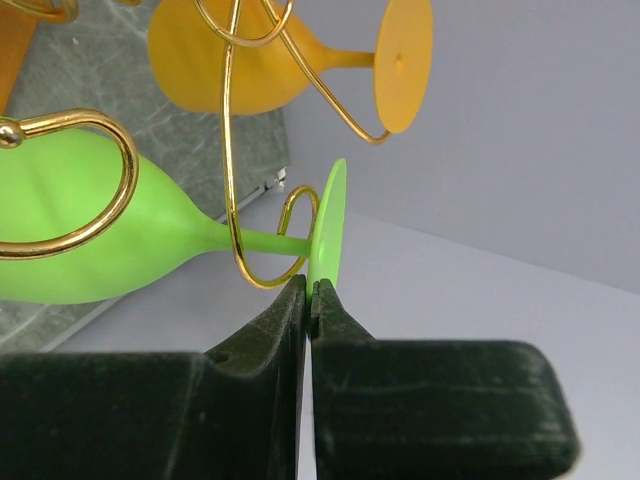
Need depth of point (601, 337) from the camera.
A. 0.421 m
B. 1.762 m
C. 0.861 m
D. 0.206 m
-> A
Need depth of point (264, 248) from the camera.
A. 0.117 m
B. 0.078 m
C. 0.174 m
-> C
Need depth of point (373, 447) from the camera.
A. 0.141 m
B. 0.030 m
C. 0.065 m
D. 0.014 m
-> B
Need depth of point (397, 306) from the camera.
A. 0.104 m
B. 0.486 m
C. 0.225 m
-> B
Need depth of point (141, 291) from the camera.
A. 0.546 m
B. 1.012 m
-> A
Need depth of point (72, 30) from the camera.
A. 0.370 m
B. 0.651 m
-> A
